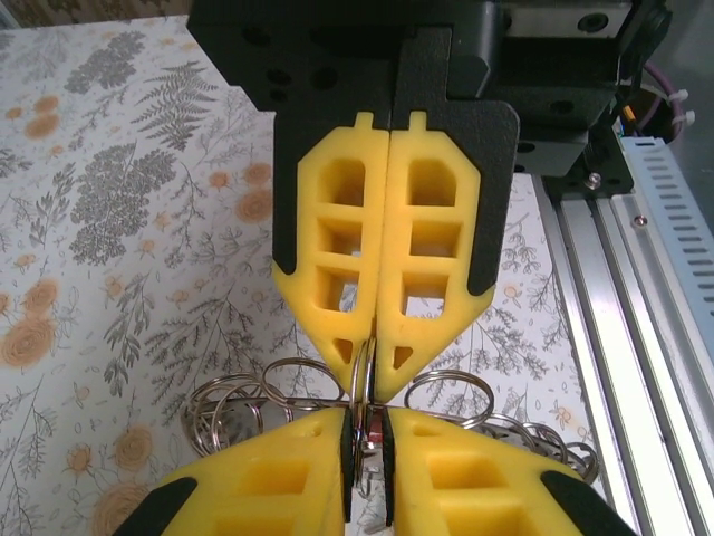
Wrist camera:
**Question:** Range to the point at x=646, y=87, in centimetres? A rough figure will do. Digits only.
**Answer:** 44

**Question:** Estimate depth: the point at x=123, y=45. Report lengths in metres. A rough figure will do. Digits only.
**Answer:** 0.57

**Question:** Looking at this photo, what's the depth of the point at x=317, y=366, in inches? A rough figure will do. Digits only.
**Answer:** 12

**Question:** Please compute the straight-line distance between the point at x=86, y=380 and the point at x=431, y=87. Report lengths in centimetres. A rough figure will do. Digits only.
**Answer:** 36

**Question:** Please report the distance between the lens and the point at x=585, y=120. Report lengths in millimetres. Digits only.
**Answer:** 119

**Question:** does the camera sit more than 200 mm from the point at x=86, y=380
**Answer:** yes

